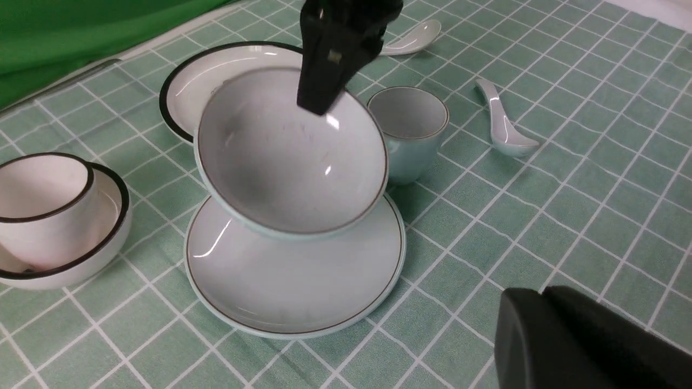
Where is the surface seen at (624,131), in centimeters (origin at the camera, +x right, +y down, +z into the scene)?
(29.9, -7.5, 53.0)

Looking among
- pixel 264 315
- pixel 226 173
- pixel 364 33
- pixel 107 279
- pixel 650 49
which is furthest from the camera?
pixel 650 49

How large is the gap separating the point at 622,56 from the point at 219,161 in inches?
21.59

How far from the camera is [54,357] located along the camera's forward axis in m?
0.349

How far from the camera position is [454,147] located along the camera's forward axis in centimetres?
50.5

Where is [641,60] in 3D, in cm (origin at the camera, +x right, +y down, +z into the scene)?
(37.1, -17.8, 62.0)

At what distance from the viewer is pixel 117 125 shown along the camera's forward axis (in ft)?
1.663

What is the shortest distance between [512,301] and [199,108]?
0.470 metres

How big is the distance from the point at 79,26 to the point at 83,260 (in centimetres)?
33.2

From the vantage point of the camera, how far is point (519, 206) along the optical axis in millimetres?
457

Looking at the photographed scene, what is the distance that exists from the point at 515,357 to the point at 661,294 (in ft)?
1.231

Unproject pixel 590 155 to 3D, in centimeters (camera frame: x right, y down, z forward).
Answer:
(25.0, -4.6, 50.4)

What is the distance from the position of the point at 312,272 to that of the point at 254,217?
9.8 cm

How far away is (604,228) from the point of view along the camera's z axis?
0.443 m

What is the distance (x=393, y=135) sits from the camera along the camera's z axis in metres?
0.404

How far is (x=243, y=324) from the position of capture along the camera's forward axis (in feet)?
1.142

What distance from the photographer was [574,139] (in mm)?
520

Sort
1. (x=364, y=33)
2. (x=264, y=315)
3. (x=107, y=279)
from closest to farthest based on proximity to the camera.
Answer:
1. (x=364, y=33)
2. (x=264, y=315)
3. (x=107, y=279)

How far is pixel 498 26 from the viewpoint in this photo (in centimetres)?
66.3

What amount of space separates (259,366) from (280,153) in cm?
15.5

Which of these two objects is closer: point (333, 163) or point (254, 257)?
point (333, 163)

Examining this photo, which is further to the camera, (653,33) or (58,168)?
(653,33)

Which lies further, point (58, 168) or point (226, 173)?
point (58, 168)
